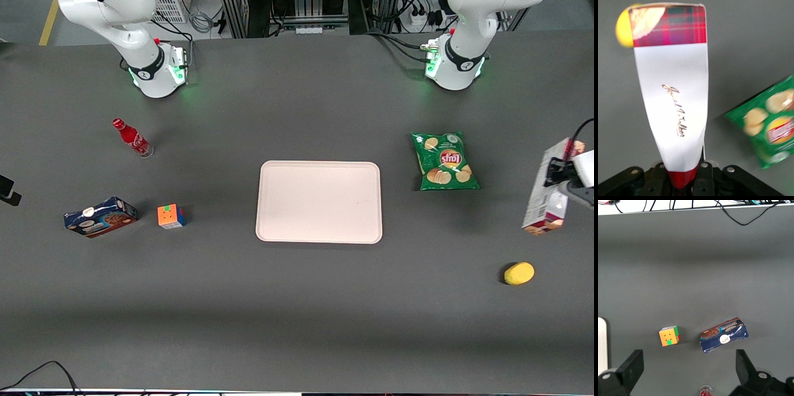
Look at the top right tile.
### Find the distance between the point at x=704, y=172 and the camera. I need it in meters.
0.107

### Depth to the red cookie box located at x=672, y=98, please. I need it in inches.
3.6

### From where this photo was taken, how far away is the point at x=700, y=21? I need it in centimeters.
8.3

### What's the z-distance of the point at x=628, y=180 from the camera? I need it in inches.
3.9

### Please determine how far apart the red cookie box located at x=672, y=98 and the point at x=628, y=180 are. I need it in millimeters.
61

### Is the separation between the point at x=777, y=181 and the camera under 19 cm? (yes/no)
No.

